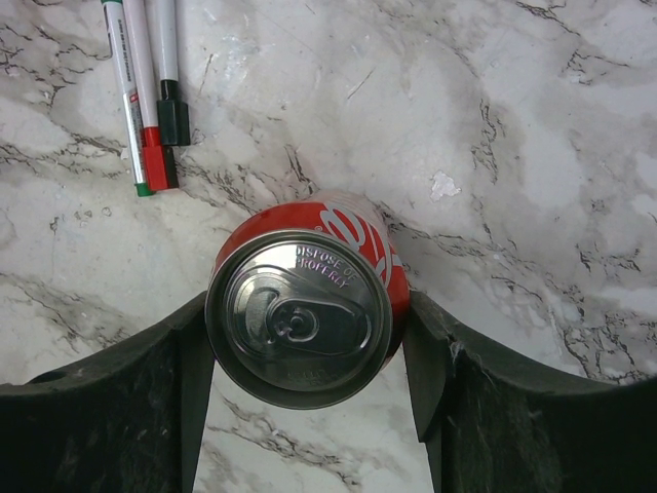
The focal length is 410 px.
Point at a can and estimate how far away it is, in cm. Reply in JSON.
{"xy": [306, 303], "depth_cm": 11.7}
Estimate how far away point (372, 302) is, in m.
0.117
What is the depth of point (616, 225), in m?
0.209
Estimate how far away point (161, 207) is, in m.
0.233
